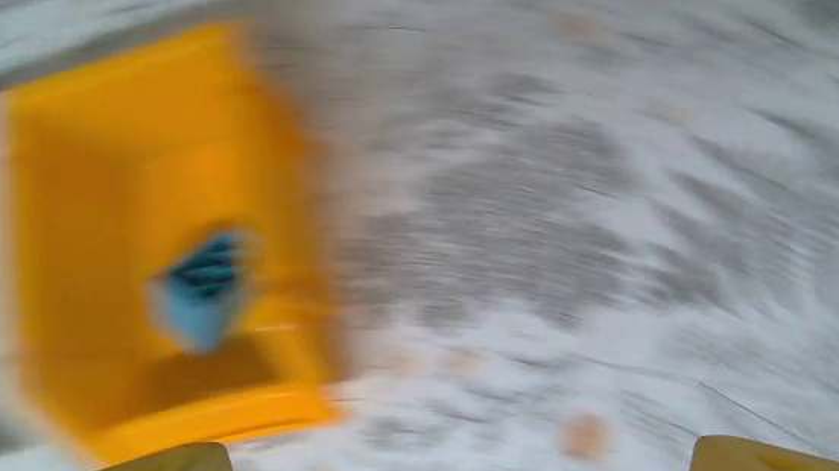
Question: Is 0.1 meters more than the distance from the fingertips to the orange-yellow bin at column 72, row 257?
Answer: No.

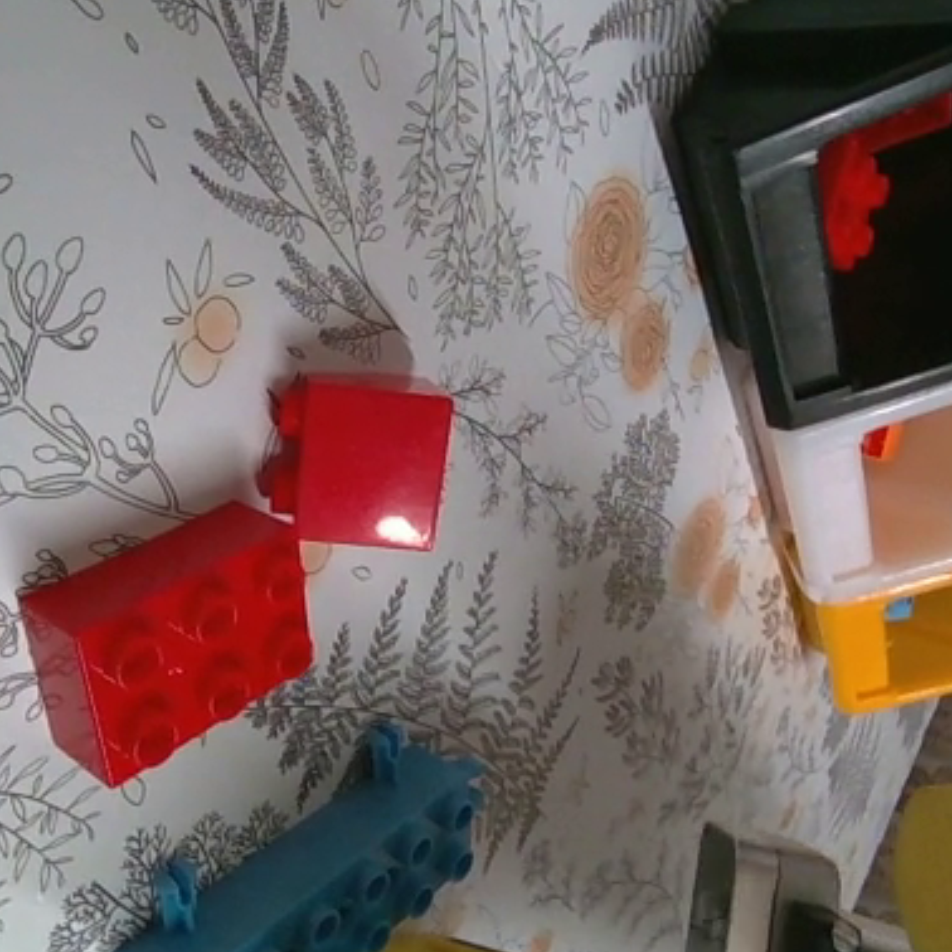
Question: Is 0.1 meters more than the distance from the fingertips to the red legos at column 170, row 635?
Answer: Yes.

